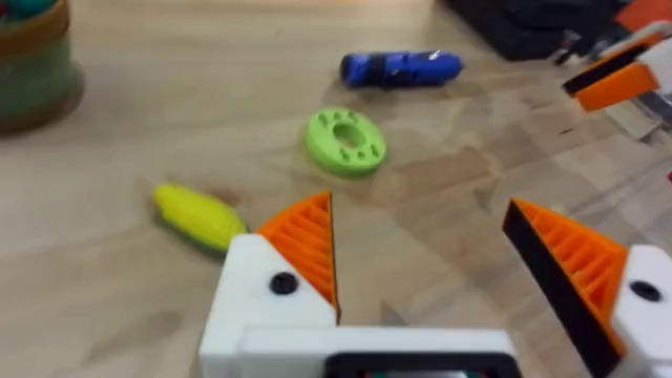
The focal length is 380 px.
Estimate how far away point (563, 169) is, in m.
0.57
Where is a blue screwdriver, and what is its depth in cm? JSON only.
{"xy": [400, 68], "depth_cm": 49.7}
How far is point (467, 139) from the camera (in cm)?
52.5
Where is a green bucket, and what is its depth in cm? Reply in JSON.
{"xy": [30, 64], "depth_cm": 26.0}
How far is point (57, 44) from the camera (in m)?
0.27
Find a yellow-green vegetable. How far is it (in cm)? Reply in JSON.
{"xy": [197, 216], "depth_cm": 28.2}
